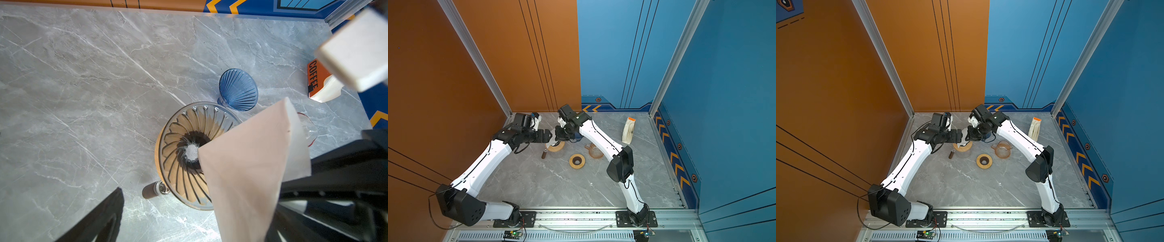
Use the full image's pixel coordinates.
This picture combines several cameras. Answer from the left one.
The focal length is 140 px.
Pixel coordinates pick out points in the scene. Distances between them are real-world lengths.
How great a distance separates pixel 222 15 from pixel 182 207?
53.5cm

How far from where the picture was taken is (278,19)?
0.50 meters

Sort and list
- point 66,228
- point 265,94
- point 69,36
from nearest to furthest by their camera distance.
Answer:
point 66,228 < point 69,36 < point 265,94

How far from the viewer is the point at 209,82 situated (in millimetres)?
378

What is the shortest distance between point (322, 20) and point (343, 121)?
41.3 cm

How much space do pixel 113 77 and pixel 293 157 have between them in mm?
362

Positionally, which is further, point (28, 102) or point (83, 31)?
point (83, 31)

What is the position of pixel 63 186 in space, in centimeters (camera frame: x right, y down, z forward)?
(-23.9, 12.2, 25.9)

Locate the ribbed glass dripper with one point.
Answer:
(178, 125)

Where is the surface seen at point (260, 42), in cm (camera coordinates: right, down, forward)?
(24.0, -23.8, 45.5)

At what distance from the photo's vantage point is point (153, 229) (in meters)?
0.28

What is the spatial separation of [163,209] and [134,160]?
11.4 centimetres

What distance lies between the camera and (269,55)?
1.479 ft

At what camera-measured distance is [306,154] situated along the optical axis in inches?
3.64

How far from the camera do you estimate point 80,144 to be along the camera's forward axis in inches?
11.01

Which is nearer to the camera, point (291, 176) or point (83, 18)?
point (291, 176)

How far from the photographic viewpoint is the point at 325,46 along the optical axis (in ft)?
0.23

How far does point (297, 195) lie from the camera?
0.09 metres
